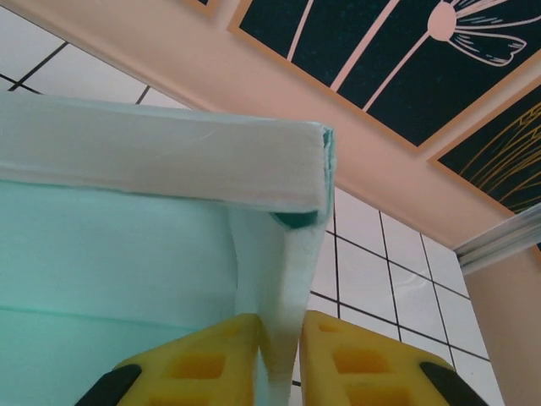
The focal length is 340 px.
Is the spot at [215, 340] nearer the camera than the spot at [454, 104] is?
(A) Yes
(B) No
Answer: (A) Yes
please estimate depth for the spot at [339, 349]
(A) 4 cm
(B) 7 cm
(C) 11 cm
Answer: (B) 7 cm
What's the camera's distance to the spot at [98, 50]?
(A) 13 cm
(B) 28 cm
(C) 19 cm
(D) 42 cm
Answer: (D) 42 cm
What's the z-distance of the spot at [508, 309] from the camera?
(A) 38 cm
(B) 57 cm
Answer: (B) 57 cm
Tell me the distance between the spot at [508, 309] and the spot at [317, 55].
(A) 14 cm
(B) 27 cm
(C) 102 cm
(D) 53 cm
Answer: (D) 53 cm
